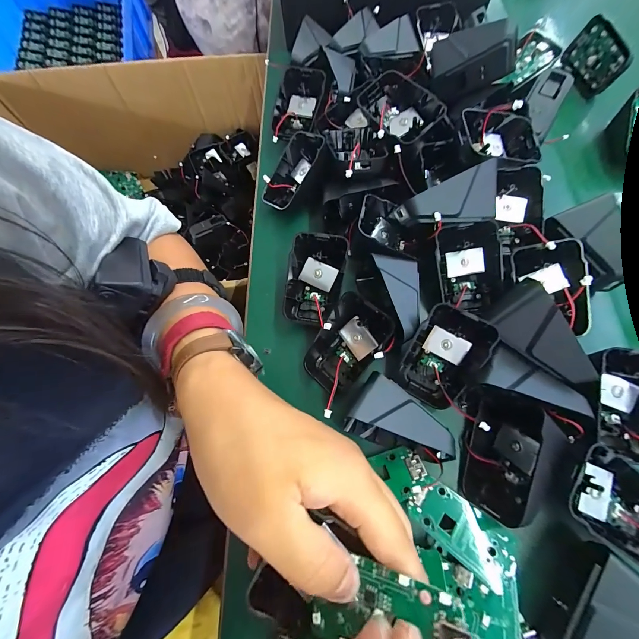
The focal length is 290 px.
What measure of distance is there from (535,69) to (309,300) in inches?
12.55

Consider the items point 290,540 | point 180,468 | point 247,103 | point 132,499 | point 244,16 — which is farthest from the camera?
point 244,16

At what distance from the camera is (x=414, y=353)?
21.9 centimetres

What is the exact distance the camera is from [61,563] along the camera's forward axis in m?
0.152

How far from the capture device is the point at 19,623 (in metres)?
0.136

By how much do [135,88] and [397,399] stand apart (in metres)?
0.716

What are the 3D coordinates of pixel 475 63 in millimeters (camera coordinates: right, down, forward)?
(134, -218, 246)

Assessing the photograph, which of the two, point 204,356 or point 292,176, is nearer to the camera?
point 204,356

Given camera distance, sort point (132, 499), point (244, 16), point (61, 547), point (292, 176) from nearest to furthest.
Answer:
1. point (61, 547)
2. point (132, 499)
3. point (292, 176)
4. point (244, 16)

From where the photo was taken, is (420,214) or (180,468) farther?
(180,468)

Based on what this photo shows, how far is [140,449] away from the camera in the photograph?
0.575 ft

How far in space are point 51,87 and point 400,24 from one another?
0.590 m

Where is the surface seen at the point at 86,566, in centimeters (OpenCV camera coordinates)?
(-13.0, 13.8, 16.8)

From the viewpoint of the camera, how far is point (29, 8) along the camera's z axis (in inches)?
35.04

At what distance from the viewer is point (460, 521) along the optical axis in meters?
0.183

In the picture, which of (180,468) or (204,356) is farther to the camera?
(180,468)

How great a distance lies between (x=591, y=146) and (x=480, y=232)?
0.229m

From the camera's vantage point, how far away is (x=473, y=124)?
9.18 inches

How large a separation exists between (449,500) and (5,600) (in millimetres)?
229

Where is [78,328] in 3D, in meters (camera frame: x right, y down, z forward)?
(-0.104, 0.004, 0.128)

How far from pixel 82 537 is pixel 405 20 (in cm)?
49.0

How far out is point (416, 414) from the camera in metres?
0.181

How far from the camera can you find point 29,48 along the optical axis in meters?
0.834
